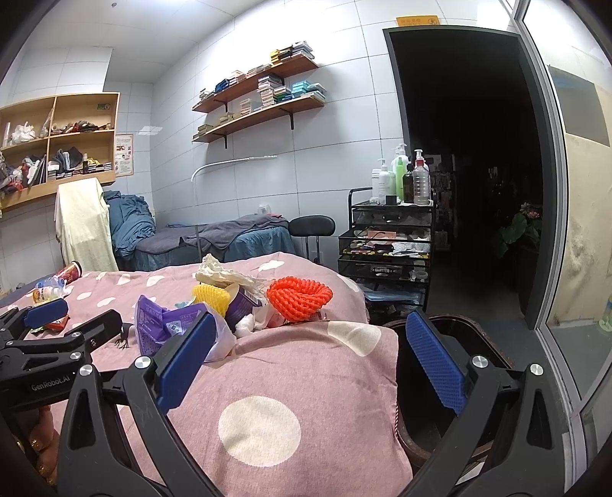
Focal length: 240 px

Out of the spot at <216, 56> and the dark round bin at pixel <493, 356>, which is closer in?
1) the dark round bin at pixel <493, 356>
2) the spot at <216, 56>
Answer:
1) the dark round bin at pixel <493, 356>
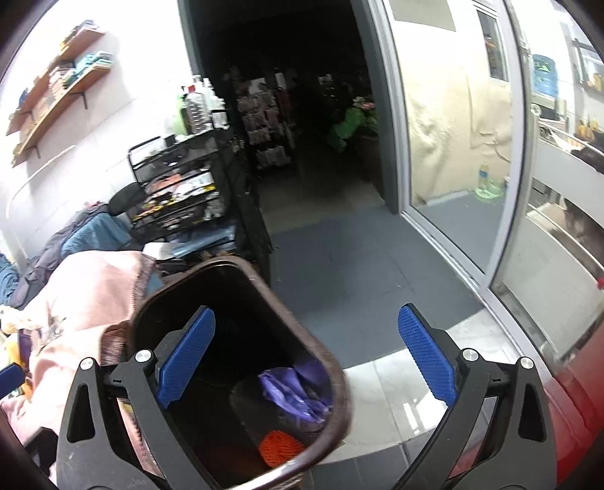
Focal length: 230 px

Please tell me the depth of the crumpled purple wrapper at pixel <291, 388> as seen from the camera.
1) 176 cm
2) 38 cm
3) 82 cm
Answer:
2) 38 cm
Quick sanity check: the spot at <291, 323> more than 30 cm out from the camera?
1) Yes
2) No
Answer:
2) No
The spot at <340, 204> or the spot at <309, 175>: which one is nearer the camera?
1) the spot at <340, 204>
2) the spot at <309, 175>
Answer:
1) the spot at <340, 204>
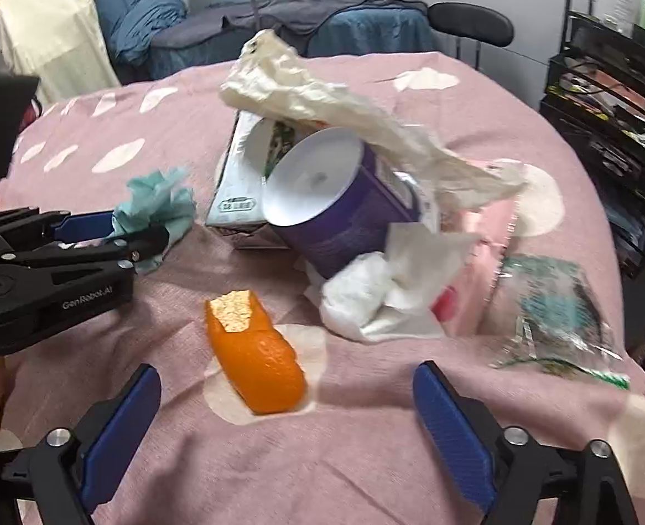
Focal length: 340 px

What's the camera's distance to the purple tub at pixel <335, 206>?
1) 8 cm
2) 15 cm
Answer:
2) 15 cm
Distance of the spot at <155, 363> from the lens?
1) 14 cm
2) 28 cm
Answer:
1) 14 cm
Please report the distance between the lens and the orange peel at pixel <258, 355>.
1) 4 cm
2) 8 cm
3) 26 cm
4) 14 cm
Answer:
4) 14 cm
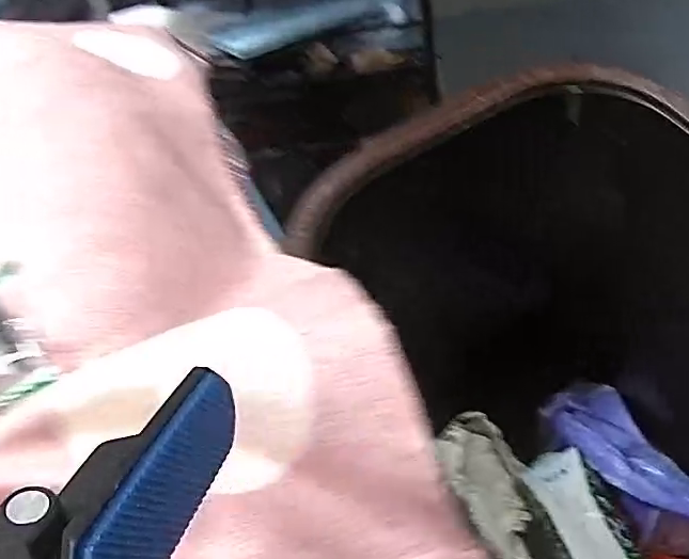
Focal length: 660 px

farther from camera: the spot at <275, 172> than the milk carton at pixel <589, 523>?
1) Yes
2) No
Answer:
1) Yes
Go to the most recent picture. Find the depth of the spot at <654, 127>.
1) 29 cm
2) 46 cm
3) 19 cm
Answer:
1) 29 cm
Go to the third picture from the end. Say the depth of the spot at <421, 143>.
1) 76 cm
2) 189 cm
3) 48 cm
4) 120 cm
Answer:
4) 120 cm
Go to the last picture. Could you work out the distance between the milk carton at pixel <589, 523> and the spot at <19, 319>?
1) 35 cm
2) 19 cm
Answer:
1) 35 cm
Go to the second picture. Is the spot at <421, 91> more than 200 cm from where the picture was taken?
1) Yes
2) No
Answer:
2) No
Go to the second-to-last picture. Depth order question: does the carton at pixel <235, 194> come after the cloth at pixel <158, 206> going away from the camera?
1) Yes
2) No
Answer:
1) Yes
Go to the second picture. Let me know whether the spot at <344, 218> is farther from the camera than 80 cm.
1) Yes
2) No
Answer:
1) Yes
